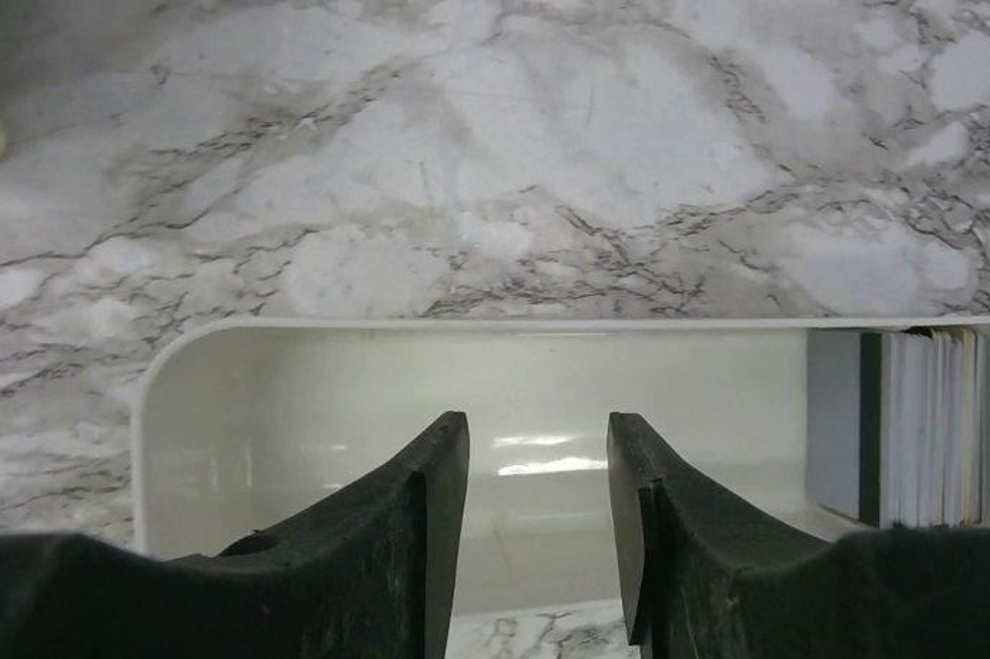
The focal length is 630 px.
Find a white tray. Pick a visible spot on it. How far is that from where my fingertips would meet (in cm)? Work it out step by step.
Where the fingertips would meet: pixel (539, 425), depth ~ 14.9 cm
White tray: pixel (385, 417), depth ~ 27.1 cm
Ahead = object depth - fingertip depth = 27.1 - 14.9 = 12.2 cm
Right of the fingertips ~ -7.3 cm
Down from the fingertips ~ 1.1 cm
Distance = sqrt(ahead**2 + right**2 + down**2) = sqrt(12.2**2 + (-7.3)**2 + 1.1**2) = 14.3 cm
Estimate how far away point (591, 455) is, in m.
0.29
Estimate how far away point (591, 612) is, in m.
0.30
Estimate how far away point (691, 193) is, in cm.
29.5
